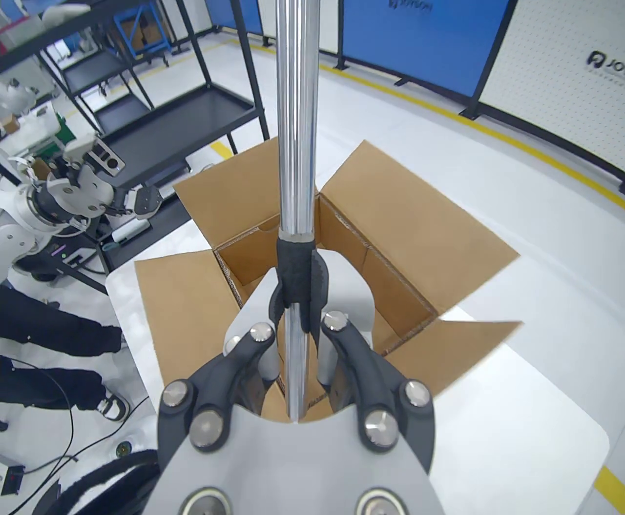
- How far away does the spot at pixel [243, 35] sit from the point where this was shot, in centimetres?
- The depth is 59.2 cm.
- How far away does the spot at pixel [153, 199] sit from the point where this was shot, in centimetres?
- The depth is 36.0 cm.
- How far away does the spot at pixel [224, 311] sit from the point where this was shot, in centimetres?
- The depth is 33.5 cm.
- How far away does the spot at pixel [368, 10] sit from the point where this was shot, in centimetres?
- The depth is 182.6 cm.
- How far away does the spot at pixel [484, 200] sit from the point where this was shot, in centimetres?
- The depth is 137.0 cm.
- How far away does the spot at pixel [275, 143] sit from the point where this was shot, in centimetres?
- The depth is 38.1 cm.
